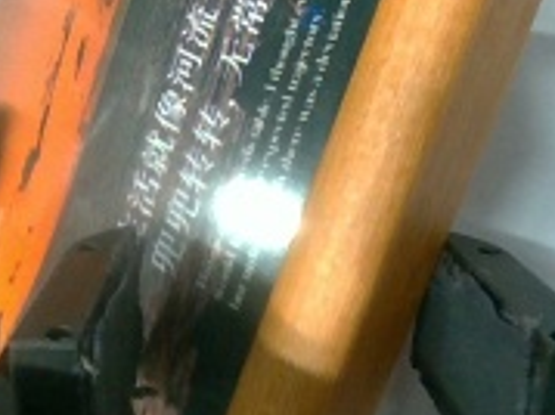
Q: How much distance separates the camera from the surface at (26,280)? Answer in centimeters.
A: 12.1 centimeters
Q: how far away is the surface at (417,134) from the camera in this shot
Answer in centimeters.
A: 7.6 centimeters
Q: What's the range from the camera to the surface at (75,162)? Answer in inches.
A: 4.7 inches
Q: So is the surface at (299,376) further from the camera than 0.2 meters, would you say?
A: no
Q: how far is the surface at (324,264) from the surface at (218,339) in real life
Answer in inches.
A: 1.2 inches
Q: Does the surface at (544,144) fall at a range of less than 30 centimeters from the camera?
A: yes
